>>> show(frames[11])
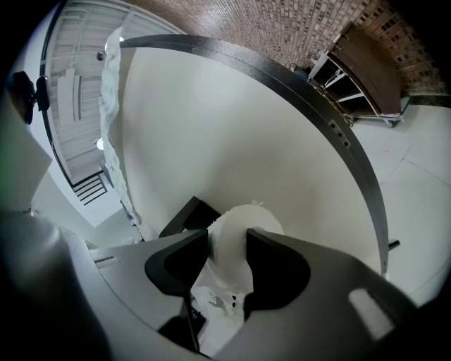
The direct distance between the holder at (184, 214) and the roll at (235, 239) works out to thirteen centimetres.
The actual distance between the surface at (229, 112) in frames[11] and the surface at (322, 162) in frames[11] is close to thirteen centimetres.
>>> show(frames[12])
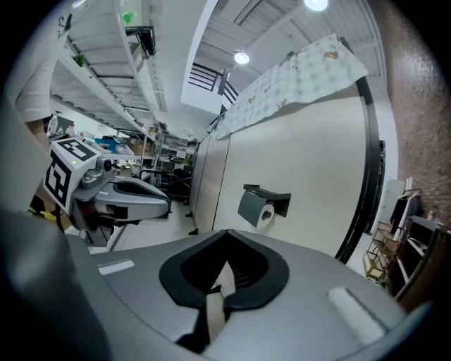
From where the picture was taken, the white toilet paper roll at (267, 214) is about thirty-seven centimetres away.
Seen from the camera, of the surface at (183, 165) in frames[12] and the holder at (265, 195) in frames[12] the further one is the surface at (183, 165) in frames[12].
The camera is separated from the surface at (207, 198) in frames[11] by twenty centimetres.
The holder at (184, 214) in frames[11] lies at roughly eighteen centimetres from the camera.
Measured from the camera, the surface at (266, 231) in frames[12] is forty-three centimetres away.
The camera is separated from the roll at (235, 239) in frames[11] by eight centimetres.
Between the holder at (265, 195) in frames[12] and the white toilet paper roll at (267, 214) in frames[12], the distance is nine centimetres.
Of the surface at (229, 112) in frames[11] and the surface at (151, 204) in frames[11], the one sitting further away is the surface at (151, 204) in frames[11].
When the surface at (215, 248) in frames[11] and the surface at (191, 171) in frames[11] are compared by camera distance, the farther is the surface at (191, 171) in frames[11].
